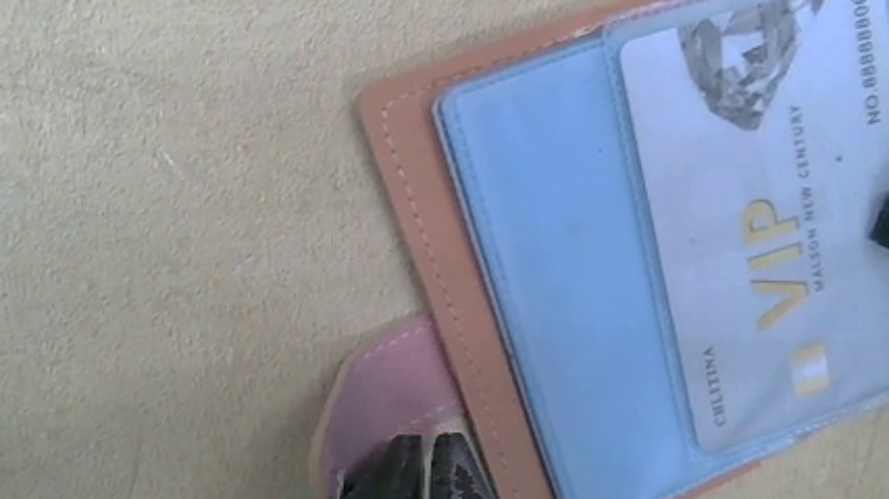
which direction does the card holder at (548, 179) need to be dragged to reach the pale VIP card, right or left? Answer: Right
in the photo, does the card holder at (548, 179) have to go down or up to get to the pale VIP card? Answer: Up
